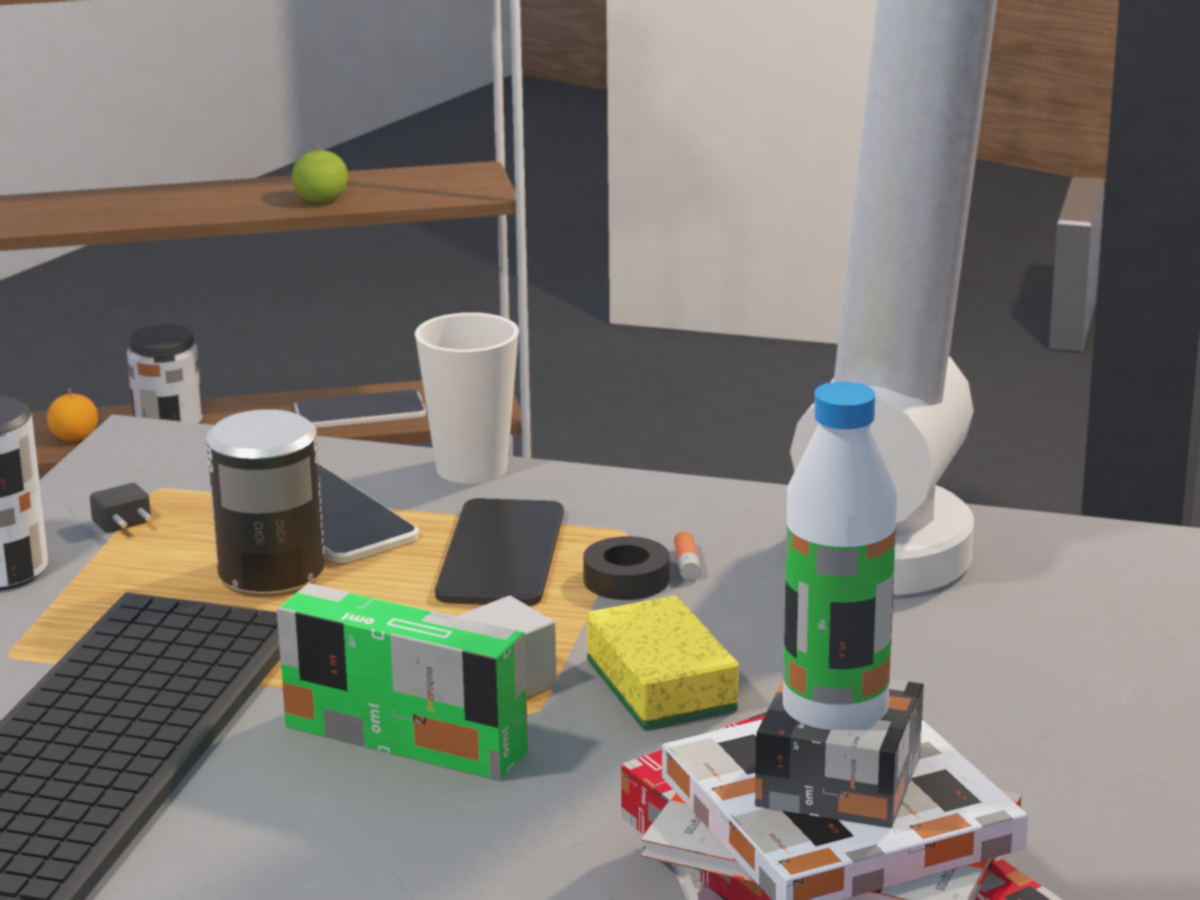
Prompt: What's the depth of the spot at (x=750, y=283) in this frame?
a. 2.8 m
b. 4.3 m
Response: b

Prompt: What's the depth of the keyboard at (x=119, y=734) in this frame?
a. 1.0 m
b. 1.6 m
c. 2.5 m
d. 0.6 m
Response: b

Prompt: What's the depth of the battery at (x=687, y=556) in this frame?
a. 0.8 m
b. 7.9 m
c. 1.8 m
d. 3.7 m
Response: c

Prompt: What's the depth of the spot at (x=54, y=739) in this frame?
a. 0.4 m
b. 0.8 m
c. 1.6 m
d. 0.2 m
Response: c

